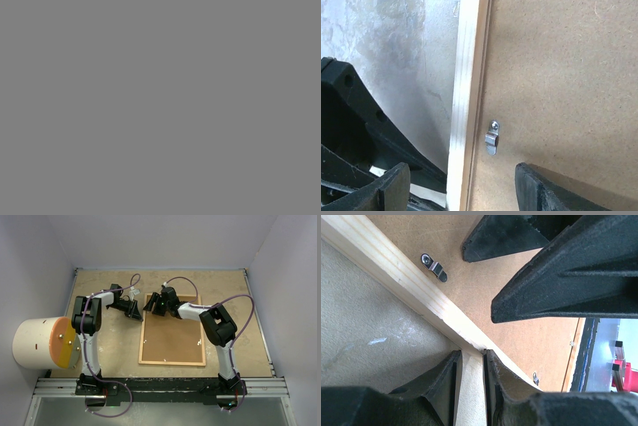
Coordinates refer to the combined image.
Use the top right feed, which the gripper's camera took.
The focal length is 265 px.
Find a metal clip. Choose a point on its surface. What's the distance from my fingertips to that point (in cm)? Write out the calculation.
Where the fingertips would meet: pixel (462, 168), depth ≈ 15.0 cm
Metal clip: pixel (493, 139), depth ≈ 16.2 cm
Forward = object depth - fingertip depth = 16.2 - 15.0 = 1.2 cm
Right of the fingertips ≈ 1.8 cm
Down from the fingertips ≈ -1.7 cm
Total distance = √(forward² + right² + down²) = √(1.2² + 1.8² + (-1.7)²) = 2.8 cm
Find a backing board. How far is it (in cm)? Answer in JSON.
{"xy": [598, 82], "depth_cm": 12.0}
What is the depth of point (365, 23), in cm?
26.1
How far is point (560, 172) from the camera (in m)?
0.139
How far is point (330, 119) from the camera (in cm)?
17.0
